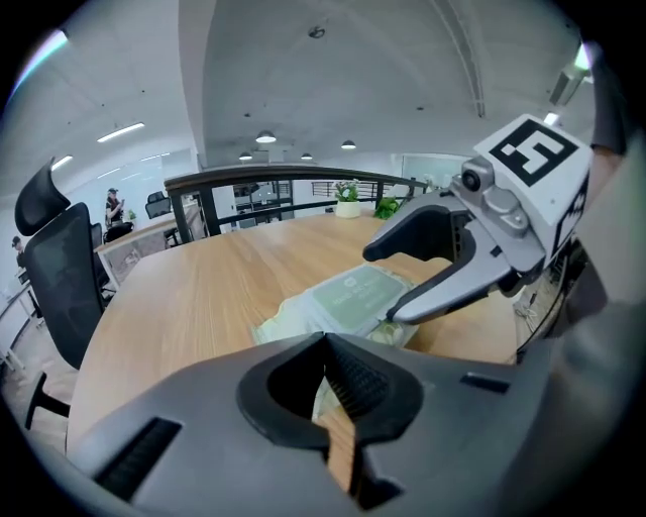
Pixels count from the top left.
**Question:** Given the spot at pixel [187, 232] and the spot at pixel [313, 123], return the one farther from the camera.
**Answer:** The spot at pixel [313, 123].

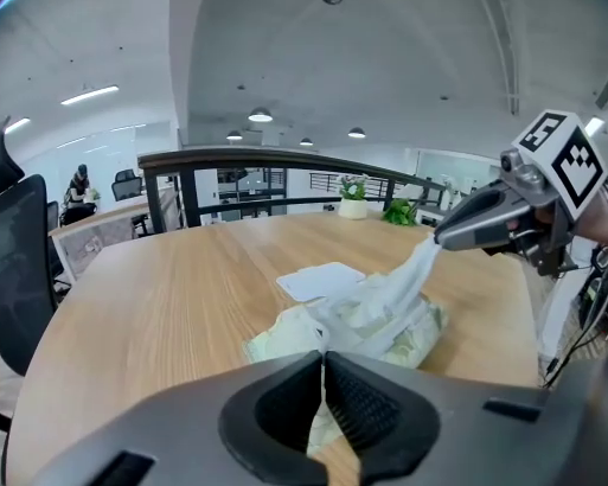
**Question:** Given the spot at pixel [232, 206] and the spot at pixel [401, 152], return the one farther from the camera.
**Answer:** The spot at pixel [401, 152].

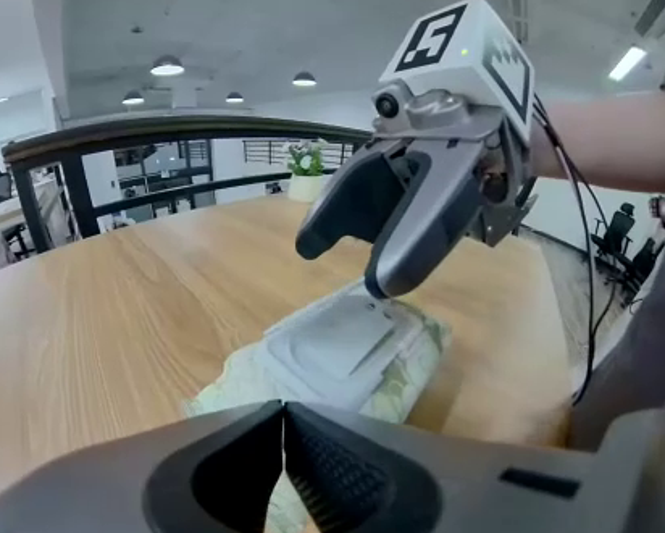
**Question:** Given the spot at pixel [73, 323] and the spot at pixel [66, 367], return the one farther from the camera.
**Answer:** The spot at pixel [73, 323].

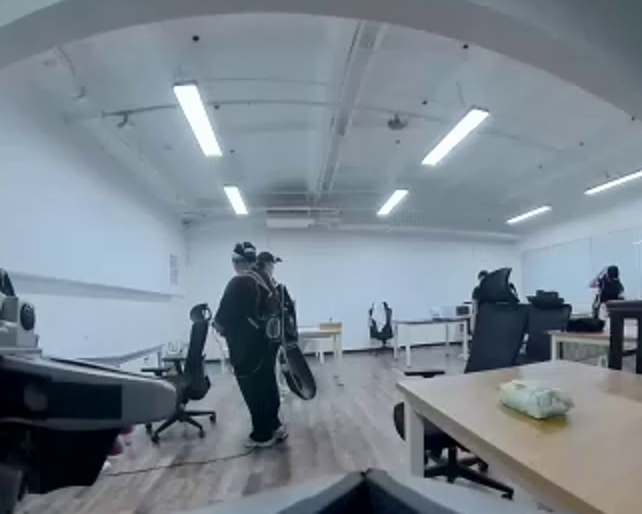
**Question:** Given the spot at pixel [209, 219] and the spot at pixel [631, 203], return the one farther from the camera.
**Answer:** The spot at pixel [209, 219].

